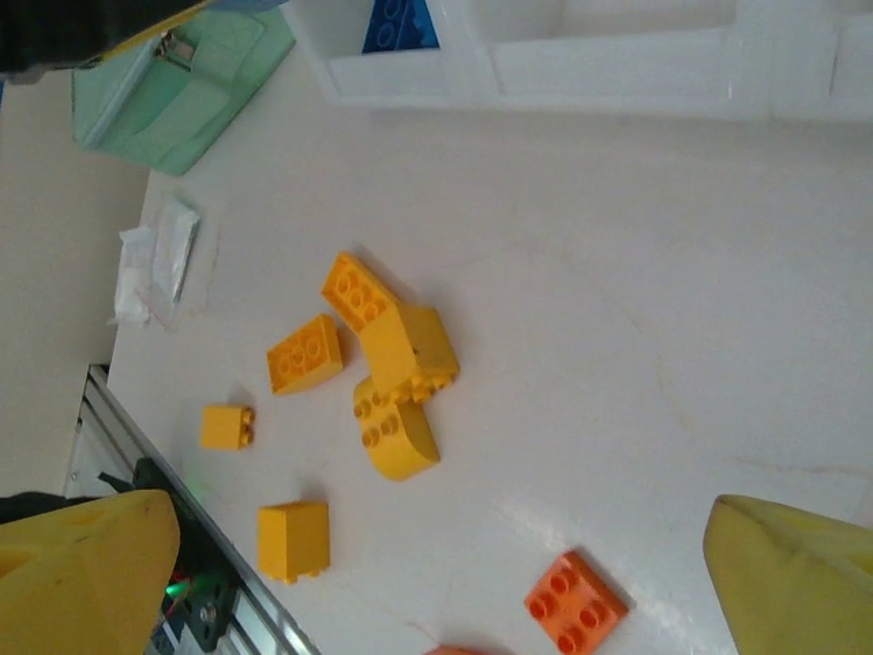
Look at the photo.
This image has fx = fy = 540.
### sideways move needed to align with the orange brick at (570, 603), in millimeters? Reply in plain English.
From here, 53mm right.

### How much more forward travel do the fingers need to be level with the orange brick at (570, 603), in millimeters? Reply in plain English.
74mm along the approach axis.

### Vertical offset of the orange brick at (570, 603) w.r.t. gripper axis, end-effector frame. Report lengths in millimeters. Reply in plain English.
Should be 124mm down.

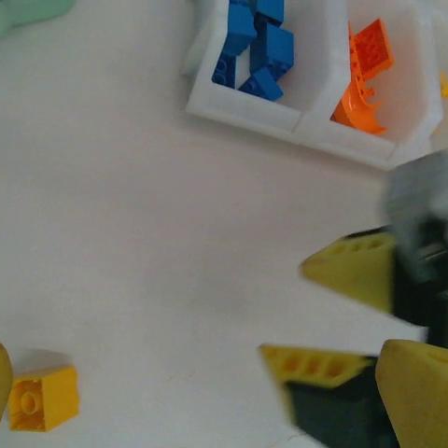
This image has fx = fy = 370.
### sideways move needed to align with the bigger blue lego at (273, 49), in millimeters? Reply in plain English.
From here, 79mm right.

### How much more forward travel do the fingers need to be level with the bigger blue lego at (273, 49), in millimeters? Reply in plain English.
322mm along the approach axis.

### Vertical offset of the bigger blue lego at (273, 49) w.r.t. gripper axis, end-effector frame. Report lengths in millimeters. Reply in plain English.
Should be 71mm up.

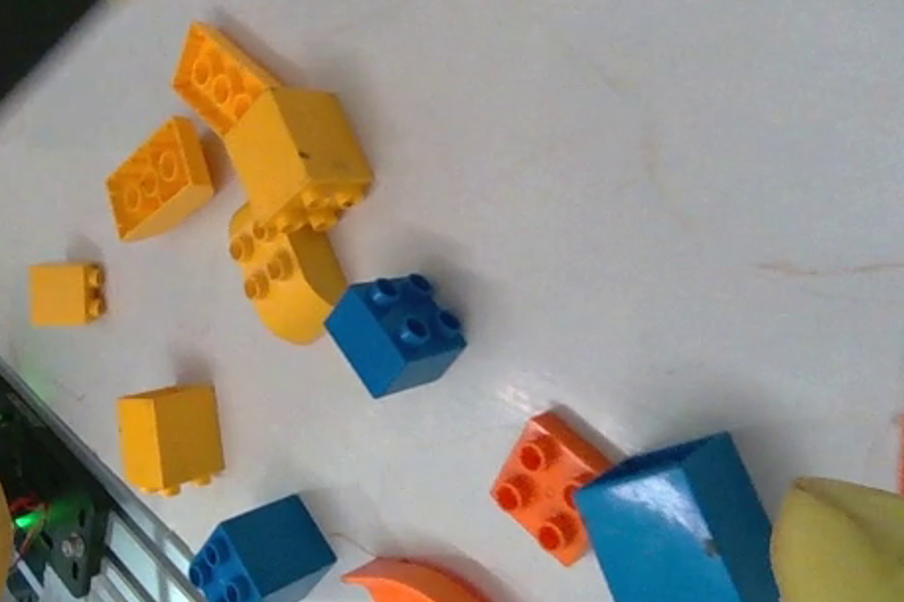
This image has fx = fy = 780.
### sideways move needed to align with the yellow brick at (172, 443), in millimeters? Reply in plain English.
From here, 92mm left.

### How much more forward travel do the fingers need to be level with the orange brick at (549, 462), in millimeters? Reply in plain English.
100mm along the approach axis.

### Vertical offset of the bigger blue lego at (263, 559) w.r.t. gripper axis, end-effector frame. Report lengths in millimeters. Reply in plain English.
Should be 161mm down.

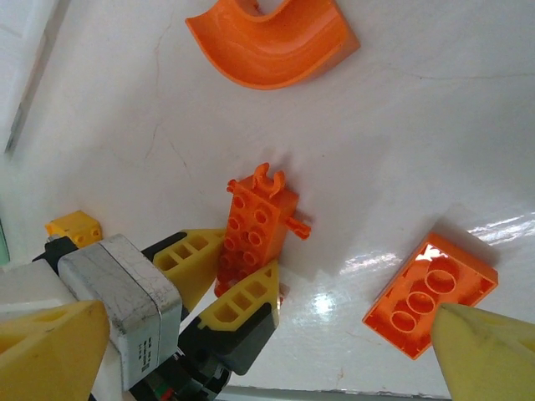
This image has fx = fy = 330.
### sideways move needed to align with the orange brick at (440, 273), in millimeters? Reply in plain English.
From here, 78mm right.

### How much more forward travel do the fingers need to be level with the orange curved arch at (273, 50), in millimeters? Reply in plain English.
103mm along the approach axis.

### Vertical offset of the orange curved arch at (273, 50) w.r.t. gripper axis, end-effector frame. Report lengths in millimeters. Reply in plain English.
Should be 66mm up.

